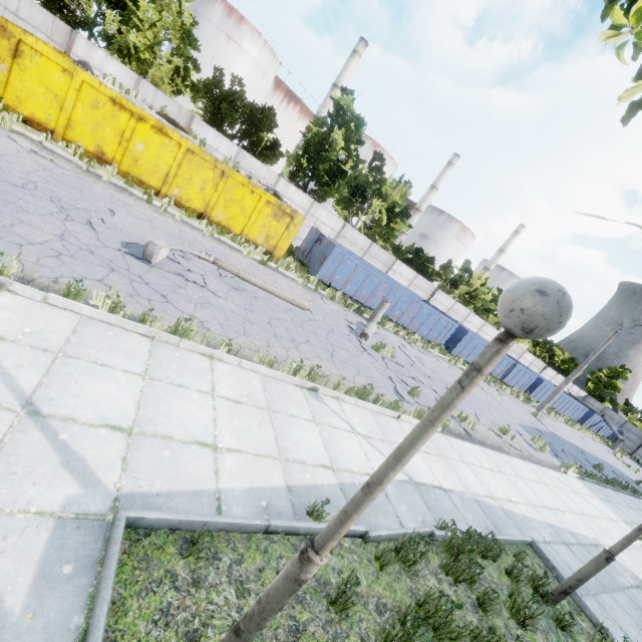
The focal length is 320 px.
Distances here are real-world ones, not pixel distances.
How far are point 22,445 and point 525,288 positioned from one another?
4.11 metres

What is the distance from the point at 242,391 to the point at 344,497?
2308 mm

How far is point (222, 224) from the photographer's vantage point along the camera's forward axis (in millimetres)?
14688

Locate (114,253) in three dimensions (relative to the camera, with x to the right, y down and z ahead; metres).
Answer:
(-4.51, -1.48, 7.02)

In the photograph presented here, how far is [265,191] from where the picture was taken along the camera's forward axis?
47.6ft

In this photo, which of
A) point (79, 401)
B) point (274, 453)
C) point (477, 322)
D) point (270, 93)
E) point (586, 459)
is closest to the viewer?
point (79, 401)

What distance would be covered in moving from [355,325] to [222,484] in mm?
10874

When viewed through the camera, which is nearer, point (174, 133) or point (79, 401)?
point (79, 401)

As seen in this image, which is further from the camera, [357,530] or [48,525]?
[357,530]

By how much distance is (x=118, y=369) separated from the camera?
429 centimetres

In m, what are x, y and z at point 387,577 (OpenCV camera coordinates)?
(0.83, 3.18, 3.98)

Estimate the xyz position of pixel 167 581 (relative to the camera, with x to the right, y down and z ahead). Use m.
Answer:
(-1.28, 2.16, 2.67)

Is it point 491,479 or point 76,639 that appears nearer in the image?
point 76,639

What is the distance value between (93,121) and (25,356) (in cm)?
1211

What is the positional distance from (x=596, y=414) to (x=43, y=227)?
5013 centimetres

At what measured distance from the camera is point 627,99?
2078 mm

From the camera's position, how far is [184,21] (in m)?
18.3

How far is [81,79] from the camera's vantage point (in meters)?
11.0

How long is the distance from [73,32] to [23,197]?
14995mm

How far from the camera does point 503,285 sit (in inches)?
3019

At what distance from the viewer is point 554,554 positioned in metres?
7.05

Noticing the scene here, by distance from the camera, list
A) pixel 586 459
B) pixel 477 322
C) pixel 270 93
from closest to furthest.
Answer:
pixel 586 459, pixel 477 322, pixel 270 93

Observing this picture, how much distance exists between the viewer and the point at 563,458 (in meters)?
16.4
